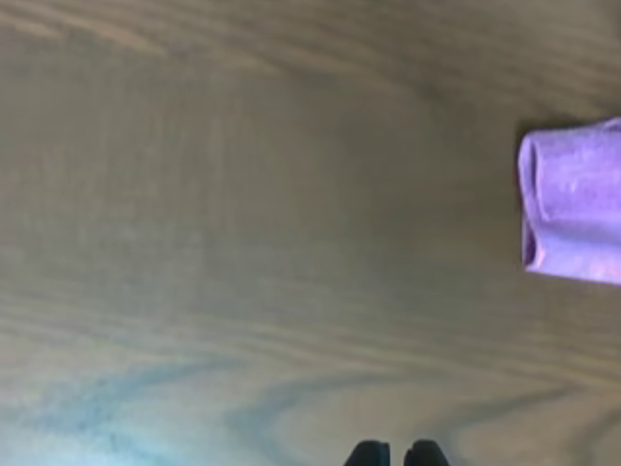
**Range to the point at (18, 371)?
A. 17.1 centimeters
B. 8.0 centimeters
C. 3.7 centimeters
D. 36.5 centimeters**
D.

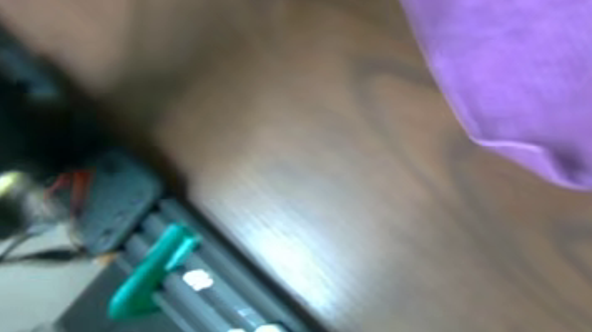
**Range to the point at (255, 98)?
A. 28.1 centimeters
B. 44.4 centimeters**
B.

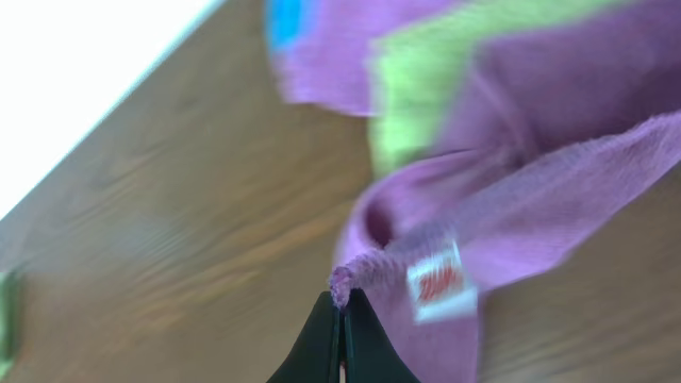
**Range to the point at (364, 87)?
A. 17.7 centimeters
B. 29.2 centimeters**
B.

